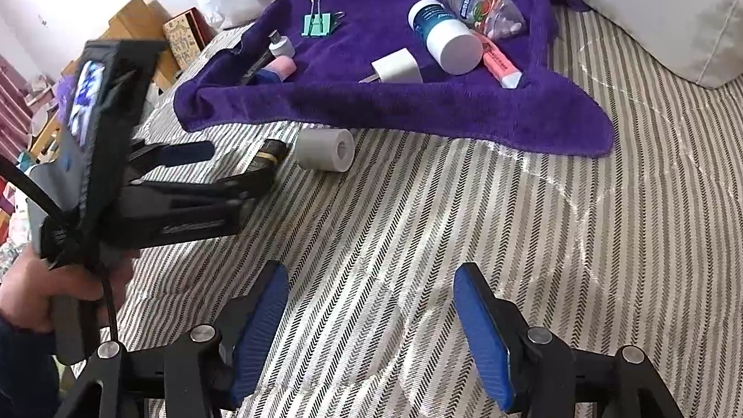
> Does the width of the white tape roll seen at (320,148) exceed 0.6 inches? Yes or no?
yes
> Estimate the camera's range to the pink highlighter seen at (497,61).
8.6 inches
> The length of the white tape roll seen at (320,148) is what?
1.7 inches
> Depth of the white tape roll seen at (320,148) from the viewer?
8.7 inches
